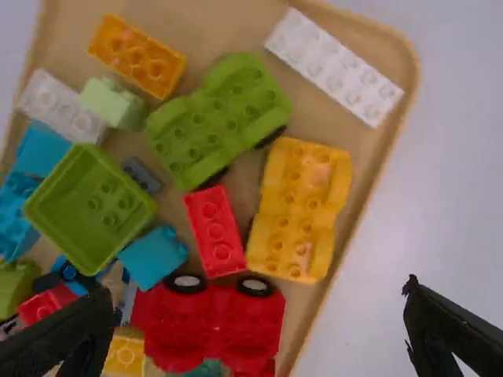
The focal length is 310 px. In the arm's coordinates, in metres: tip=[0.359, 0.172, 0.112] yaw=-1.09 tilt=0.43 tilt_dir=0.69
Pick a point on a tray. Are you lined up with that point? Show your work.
Tray: at (236, 24)
Where the gripper would land: (275, 236)
Offset right in the image ≈ -0.028 m
Offset up in the image ≈ 0.150 m
Image right, in the arm's axes = (cos(yaw), sin(yaw)) = (cos(-1.09), sin(-1.09)) = (0.462, -0.887)
Image up, in the arm's axes = (-sin(yaw), cos(yaw)) = (0.887, 0.462)
Move = offset right × image right + offset up × image up = -0.028 × (0.462, -0.887) + 0.150 × (0.887, 0.462) = (0.120, 0.094) m
Goal = tip + move = (0.359, 0.172) + (0.120, 0.094) = (0.479, 0.266) m
Distance to move = √(0.120² + 0.094²) = 0.152 m
Lined up (within 0.02 m)? 0.152 ≥ 0.02, so no
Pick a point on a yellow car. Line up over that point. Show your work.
Yellow car: at (298, 209)
Where the gripper would land: (275, 236)
Offset right in the image ≈ 0.015 m
Offset up in the image ≈ 0.018 m
Image right, in the arm's axes = (cos(yaw), sin(yaw)) = (cos(-1.09), sin(-1.09)) = (0.462, -0.887)
Image up, in the arm's axes = (-sin(yaw), cos(yaw)) = (0.887, 0.462)
Move = offset right × image right + offset up × image up = 0.015 × (0.462, -0.887) + 0.018 × (0.887, 0.462) = (0.023, -0.005) m
Goal = tip + move = (0.359, 0.172) + (0.023, -0.005) = (0.382, 0.167) m
Distance to move = √(0.023² + (-0.005)²) = 0.024 m
Lined up already (within 0.02 m)? 0.024 ≥ 0.02, so no
